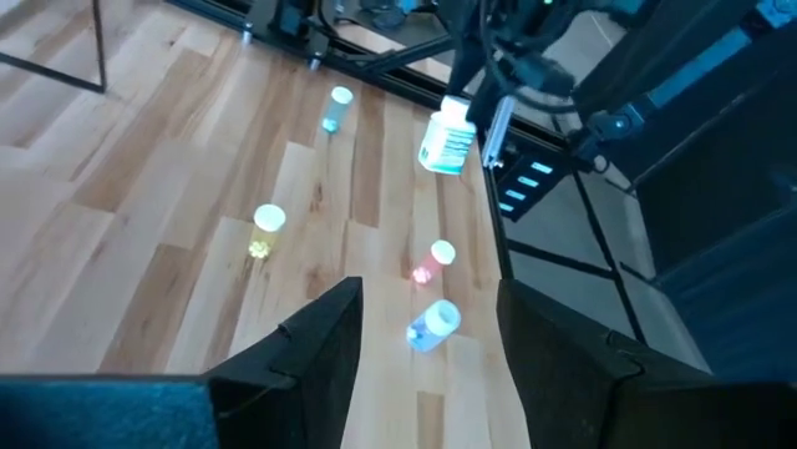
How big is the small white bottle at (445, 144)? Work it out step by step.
True size ≈ 8.6 cm
Opposite edges: (437, 171), (461, 99)
Size in pixels = √((461 - 437)² + (171 - 99)²) = 76 px
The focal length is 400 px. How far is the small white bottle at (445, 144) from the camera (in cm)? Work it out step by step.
Depth = focal length × true size / size in pixels = 400 × 8.6 / 76 = 45.3 cm
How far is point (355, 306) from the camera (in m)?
0.091
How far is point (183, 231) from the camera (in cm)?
39.1
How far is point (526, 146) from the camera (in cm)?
78.1
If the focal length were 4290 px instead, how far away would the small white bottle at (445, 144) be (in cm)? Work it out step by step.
Depth = focal length × true size / size in pixels = 4290 × 8.6 / 76 = 485.4 cm
